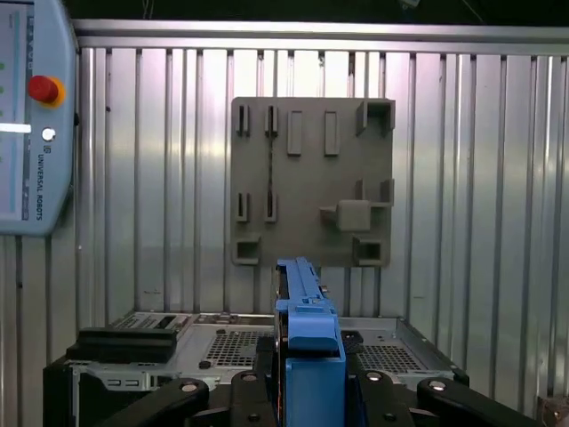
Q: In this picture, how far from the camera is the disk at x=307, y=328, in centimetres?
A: Approx. 13.2 centimetres.
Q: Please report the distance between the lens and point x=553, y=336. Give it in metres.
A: Approx. 0.468 metres.
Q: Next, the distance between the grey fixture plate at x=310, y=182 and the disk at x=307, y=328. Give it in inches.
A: Approx. 13.2 inches.
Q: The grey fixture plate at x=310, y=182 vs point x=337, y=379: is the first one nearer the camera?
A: No.
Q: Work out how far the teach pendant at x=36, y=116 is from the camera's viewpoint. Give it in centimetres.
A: Approx. 42.2 centimetres.
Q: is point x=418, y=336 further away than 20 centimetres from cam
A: Yes.
